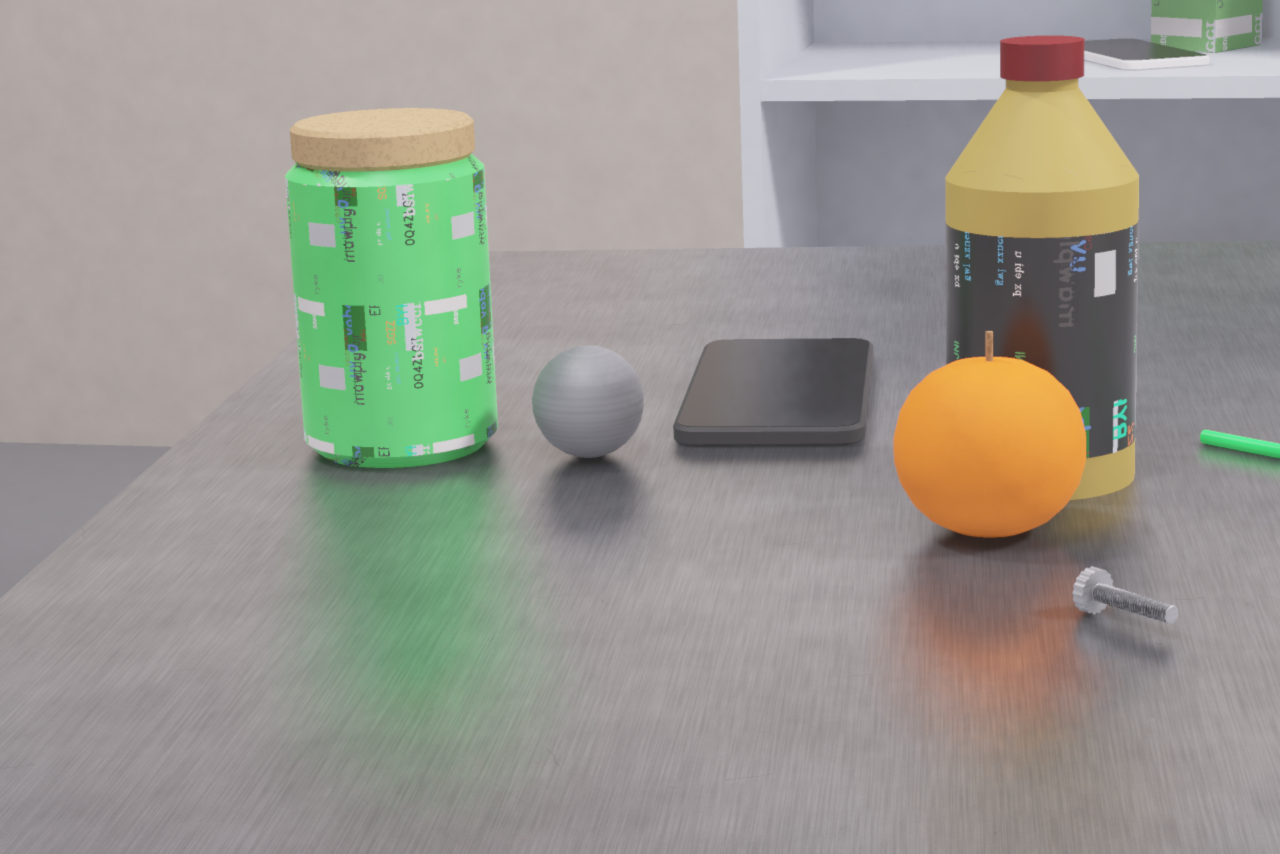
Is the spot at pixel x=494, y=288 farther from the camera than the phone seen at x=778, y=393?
Yes.

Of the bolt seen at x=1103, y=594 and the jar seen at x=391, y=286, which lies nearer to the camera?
The bolt.

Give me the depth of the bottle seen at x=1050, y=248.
Around 86.8 centimeters.

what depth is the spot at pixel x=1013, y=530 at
Around 83.8 centimeters.

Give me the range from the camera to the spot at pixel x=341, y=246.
Around 94.2 centimeters.

